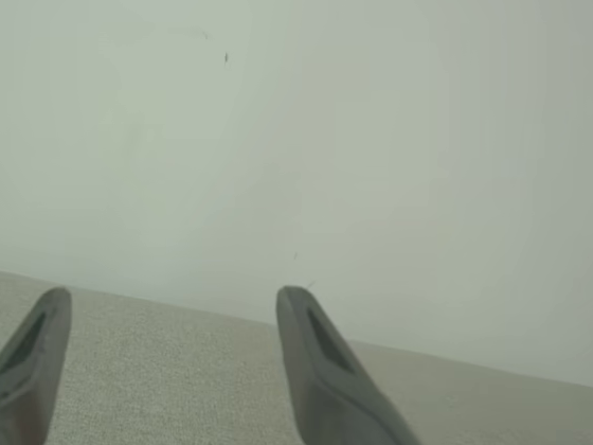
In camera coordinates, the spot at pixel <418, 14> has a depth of 26.0 inches.
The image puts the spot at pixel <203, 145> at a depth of 24.2 inches.
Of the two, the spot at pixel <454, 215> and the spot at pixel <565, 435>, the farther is the spot at pixel <454, 215>.
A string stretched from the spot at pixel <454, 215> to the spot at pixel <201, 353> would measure 17.5 inches.
